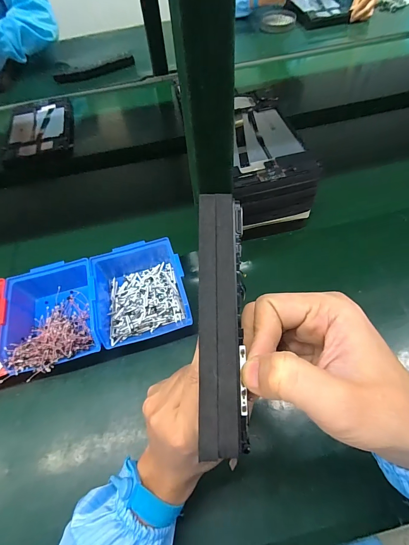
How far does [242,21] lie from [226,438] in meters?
1.294

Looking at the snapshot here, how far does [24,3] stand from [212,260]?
3.601 ft

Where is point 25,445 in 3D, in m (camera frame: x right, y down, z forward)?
(-0.224, 0.216, 0.373)

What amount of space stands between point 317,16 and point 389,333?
1027mm

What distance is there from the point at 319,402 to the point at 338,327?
47 mm

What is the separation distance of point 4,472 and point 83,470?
0.098m

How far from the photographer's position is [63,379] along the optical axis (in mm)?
412

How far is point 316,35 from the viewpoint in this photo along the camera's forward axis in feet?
3.188

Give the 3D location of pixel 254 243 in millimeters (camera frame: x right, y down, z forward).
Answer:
(85, -50, 509)

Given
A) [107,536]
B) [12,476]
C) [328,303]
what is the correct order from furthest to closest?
[12,476]
[107,536]
[328,303]

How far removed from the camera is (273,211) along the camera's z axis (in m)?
0.479

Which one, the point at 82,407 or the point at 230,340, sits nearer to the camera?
the point at 230,340

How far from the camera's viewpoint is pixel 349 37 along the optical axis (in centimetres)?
100.3

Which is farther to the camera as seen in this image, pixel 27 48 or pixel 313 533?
pixel 27 48

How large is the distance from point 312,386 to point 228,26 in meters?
0.253

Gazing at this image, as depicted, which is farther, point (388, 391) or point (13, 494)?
point (13, 494)

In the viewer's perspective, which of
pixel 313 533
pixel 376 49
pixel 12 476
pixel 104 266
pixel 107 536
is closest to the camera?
pixel 107 536

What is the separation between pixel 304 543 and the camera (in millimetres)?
315

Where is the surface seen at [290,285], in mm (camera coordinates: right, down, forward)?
(136, 21, 473)

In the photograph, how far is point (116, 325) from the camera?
42.5 cm

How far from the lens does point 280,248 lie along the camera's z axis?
504mm

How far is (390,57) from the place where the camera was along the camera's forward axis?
98.1cm

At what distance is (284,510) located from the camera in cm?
32.4
